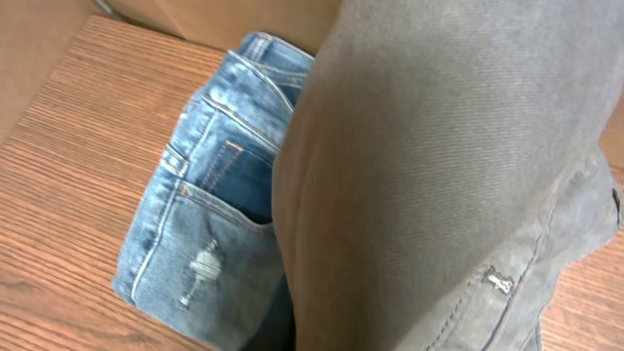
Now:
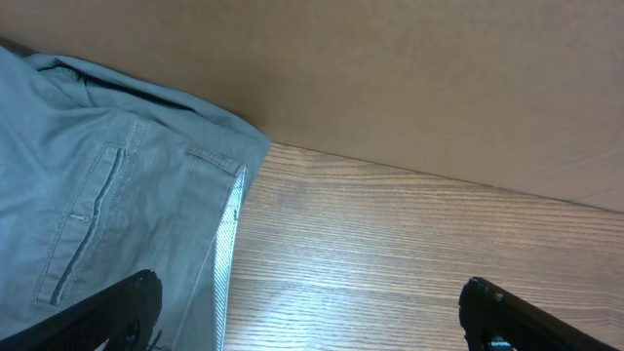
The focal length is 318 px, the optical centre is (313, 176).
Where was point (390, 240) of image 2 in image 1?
out of view
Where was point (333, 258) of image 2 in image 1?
out of view
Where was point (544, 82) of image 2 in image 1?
out of view
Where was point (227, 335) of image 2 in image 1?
out of view
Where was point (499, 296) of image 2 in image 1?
on the gripper
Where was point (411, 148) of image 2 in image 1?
out of view
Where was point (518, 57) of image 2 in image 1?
out of view
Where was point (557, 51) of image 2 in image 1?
out of view
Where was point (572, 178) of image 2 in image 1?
out of view
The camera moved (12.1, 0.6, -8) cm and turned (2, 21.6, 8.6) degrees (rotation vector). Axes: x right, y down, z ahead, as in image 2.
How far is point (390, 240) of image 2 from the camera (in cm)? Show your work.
Same point in image 1: out of view, so can't triangulate
Depth ≈ 40.4 cm
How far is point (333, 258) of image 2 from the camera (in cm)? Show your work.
Same point in image 1: out of view, so can't triangulate
Depth ≈ 37.7 cm
